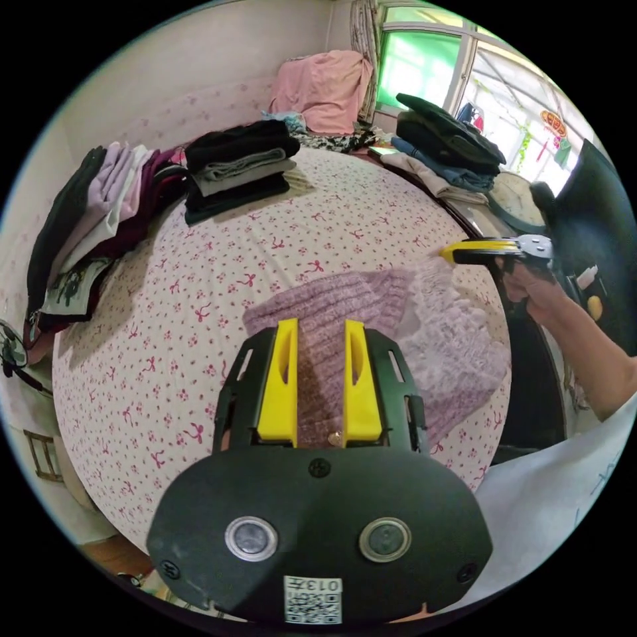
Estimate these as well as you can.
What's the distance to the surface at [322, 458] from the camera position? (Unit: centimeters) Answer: The depth is 4.8cm.
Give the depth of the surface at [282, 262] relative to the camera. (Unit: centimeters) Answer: Approximately 27.0cm.
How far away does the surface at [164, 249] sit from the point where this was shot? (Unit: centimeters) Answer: Roughly 27.8cm from the viewpoint.
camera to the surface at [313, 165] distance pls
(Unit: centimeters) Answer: Somewhere near 43.0cm.
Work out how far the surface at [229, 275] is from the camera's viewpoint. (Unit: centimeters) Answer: Somewhere near 25.6cm.
